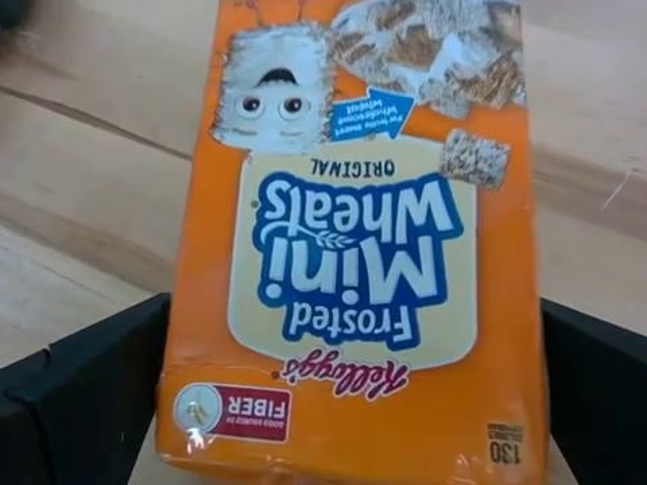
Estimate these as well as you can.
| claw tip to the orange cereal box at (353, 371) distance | 1.0 inches |
